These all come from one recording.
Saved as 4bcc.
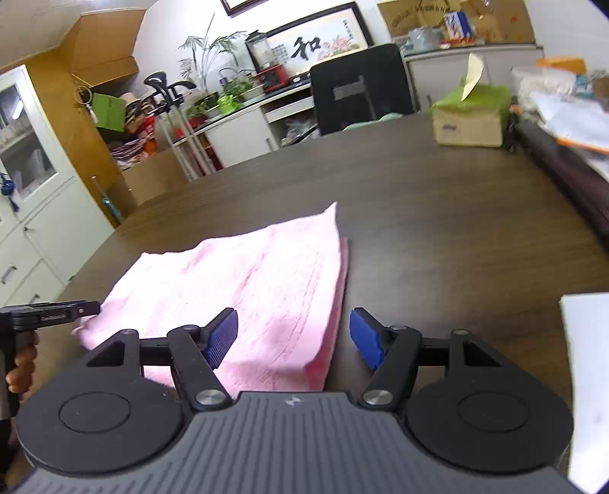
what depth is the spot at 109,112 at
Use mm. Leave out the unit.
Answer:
1671
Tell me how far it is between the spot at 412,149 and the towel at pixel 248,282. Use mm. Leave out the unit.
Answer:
270
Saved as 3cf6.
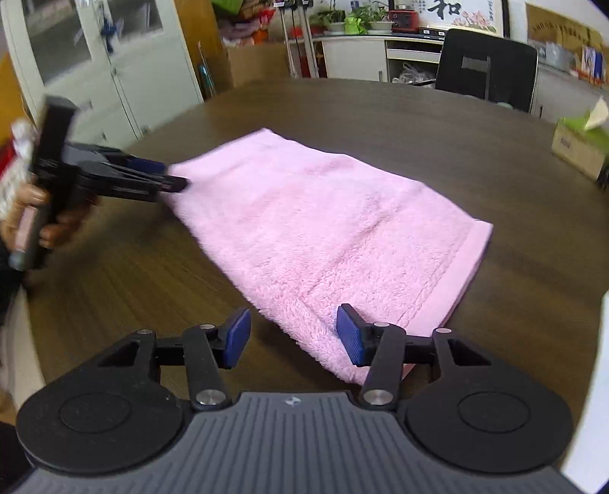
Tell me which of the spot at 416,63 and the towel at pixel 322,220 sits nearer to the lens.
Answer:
towel at pixel 322,220
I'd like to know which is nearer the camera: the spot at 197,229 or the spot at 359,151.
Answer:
spot at 197,229
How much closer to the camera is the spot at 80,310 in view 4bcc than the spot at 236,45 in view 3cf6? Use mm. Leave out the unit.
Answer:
1450
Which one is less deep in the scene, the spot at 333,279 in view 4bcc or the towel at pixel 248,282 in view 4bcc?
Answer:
spot at 333,279 in view 4bcc
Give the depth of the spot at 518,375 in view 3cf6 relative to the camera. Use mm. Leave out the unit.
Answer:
52
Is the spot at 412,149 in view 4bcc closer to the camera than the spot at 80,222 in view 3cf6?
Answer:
nope
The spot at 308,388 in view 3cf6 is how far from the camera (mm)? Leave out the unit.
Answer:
151
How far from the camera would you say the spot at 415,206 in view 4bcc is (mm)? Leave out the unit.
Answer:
239
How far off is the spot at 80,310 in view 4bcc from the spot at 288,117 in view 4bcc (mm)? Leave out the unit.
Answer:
1549
